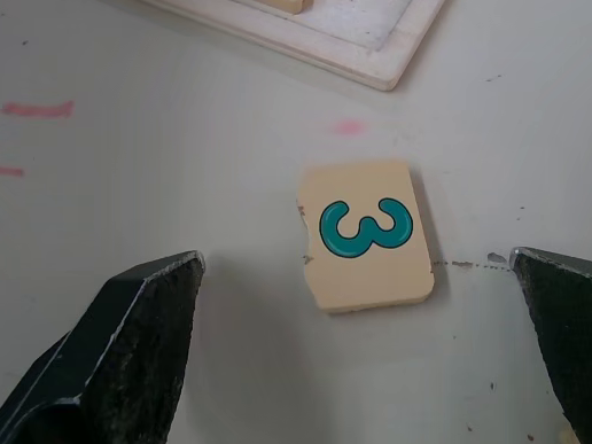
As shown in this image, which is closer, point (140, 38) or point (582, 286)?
point (582, 286)

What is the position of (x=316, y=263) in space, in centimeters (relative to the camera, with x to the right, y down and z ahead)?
(0.5, 0.9, 10.1)

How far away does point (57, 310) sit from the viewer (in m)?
0.10

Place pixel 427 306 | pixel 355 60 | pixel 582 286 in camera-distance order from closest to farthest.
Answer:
pixel 582 286 → pixel 427 306 → pixel 355 60

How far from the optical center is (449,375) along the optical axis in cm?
9.2

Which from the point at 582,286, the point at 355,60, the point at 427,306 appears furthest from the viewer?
the point at 355,60

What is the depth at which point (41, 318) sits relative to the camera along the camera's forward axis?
0.10 meters

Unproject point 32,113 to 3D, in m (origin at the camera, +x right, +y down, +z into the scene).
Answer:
(-0.073, -0.030, 0.127)

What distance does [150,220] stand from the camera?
111 mm

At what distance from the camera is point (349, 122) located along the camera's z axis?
0.12m

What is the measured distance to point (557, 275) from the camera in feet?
0.27

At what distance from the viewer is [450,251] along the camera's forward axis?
4.06 inches

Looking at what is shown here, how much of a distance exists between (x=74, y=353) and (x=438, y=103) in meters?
0.10

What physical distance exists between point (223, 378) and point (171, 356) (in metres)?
0.02

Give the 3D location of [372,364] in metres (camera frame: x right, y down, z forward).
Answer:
(0.016, 0.030, 0.094)

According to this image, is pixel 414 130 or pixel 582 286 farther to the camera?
pixel 414 130

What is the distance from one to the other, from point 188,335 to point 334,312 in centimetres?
3.1

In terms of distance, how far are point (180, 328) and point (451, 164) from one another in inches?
2.97

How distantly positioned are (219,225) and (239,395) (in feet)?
0.13

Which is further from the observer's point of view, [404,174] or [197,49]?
[197,49]

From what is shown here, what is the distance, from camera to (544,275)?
8.8 centimetres

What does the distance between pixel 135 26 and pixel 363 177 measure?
8.6 cm

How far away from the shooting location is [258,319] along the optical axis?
0.326 feet
